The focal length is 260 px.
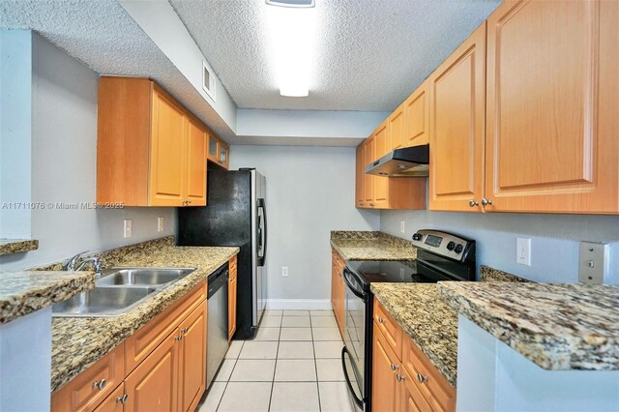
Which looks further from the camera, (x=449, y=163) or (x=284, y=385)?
(x=284, y=385)

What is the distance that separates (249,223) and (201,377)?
4.25 ft

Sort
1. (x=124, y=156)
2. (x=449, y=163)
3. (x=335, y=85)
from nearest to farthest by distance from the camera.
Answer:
1. (x=449, y=163)
2. (x=124, y=156)
3. (x=335, y=85)

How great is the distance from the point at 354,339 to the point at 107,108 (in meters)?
2.21

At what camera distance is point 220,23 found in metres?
1.53

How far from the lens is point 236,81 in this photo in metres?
2.24

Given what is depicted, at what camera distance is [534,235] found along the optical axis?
1.15 meters

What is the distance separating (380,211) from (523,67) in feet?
8.50

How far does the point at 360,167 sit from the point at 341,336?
6.23 feet

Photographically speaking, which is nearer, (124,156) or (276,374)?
(124,156)

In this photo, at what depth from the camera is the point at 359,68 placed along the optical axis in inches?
79.0

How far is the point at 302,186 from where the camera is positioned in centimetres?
338

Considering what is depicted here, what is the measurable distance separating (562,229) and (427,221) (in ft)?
3.92

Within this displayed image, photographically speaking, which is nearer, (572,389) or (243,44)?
(572,389)

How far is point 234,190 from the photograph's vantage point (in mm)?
2574

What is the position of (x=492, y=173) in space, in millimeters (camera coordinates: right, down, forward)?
(705, -125, 988)

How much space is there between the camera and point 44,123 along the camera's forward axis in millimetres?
1273

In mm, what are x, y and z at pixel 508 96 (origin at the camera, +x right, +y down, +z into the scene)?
(705, -389, 911)

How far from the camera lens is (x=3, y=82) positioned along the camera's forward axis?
117 cm

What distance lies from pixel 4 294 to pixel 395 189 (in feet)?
7.26

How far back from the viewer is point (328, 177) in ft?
11.1

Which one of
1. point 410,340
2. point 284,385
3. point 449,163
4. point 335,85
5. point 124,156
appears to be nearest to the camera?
point 410,340

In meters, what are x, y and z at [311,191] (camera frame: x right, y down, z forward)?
(0.03, -0.18, 3.39)
